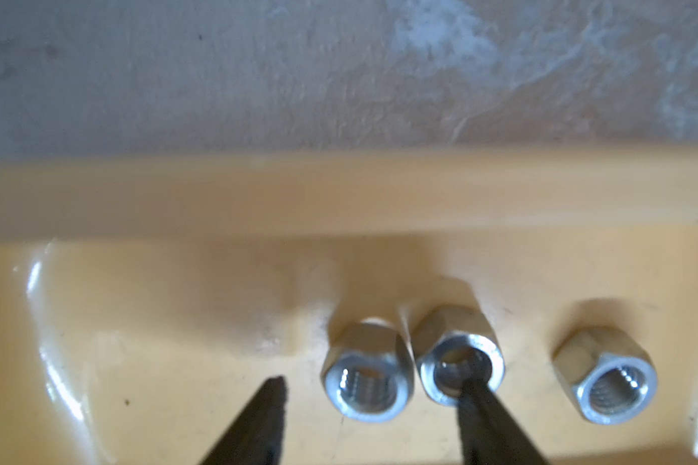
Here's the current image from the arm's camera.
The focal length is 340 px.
How wide must the gripper open to fit around the nut at pixel x=601, y=364? No need to be exact.
24 millimetres
So how far away from us is the nut at pixel x=601, y=364 in this picture? No need to be exact.
94 millimetres
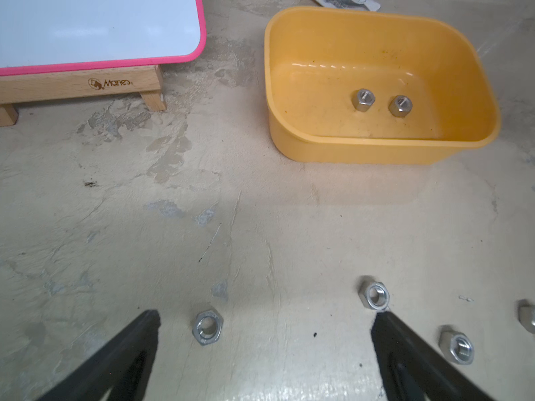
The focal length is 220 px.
So how far away from us is the nut at pixel x=207, y=326 in this picture? No need to be exact.
200 millimetres
